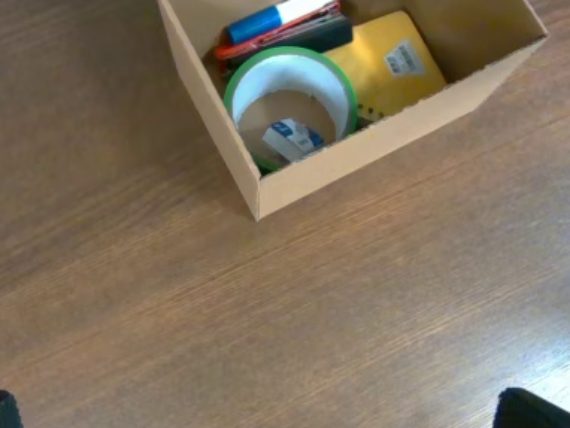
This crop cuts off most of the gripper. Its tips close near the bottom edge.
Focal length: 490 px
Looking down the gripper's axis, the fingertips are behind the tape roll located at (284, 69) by twenty-nine centimetres.
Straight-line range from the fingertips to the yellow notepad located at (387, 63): thirty-three centimetres.
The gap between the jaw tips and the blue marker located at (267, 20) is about thirty-two centimetres.
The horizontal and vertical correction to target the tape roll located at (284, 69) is one centimetre right and three centimetres up.
